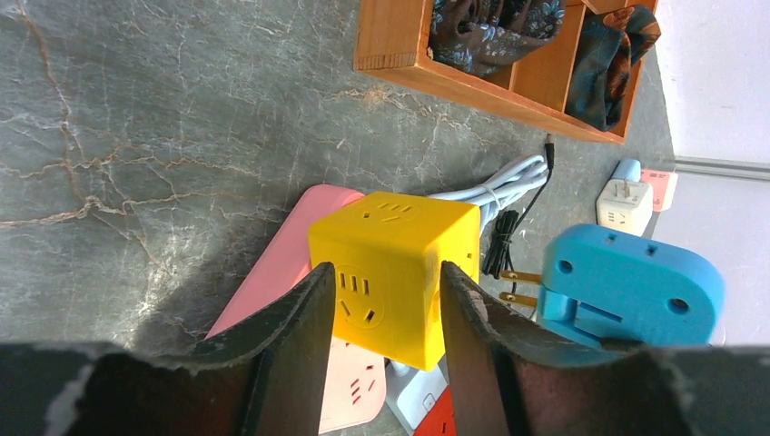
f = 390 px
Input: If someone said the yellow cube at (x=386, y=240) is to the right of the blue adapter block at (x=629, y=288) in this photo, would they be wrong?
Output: yes
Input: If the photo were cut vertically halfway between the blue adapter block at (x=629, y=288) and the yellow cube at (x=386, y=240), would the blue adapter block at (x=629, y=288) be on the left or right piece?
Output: right
